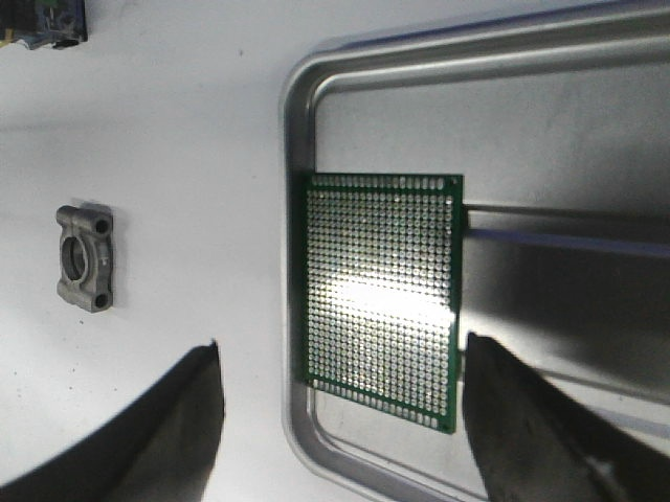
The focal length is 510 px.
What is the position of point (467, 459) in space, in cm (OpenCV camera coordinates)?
(4.1, 6.8, 15.9)

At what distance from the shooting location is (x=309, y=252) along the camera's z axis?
18.5cm

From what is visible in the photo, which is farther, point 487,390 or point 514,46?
point 514,46

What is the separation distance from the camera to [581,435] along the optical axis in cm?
7.5

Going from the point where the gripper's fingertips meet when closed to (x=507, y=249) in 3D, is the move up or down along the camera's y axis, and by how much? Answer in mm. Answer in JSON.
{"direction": "up", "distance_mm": 29}

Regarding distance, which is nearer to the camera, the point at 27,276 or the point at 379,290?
the point at 379,290

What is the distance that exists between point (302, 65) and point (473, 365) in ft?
0.36

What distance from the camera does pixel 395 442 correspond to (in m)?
0.17

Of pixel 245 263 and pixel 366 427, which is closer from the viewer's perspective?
pixel 366 427

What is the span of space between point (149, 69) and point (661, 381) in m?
0.23

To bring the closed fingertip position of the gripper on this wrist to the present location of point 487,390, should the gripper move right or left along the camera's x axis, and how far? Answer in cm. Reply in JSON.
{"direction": "right", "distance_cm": 2.7}

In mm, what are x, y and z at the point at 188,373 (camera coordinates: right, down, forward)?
(-27, 25, 98)

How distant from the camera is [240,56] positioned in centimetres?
20.1

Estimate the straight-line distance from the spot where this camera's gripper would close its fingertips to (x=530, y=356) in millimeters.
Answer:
58

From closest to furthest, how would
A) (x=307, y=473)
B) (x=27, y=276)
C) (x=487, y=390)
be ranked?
(x=487, y=390) < (x=307, y=473) < (x=27, y=276)

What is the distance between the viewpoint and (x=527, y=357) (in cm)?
14.4

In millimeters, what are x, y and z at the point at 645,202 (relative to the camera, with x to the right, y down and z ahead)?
(74, -9, 122)

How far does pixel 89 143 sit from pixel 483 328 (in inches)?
8.93

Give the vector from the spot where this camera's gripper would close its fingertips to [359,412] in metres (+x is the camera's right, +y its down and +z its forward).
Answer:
(0.007, 0.029, 0.065)

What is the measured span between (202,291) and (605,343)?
0.535ft

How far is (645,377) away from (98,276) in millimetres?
245

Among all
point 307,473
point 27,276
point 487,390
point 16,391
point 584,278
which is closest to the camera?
point 487,390

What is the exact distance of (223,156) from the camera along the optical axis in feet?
0.70

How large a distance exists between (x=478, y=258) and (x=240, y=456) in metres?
0.15

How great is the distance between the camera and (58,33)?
10.03 inches

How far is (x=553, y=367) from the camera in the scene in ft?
0.46

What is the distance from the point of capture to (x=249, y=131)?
7.97 inches
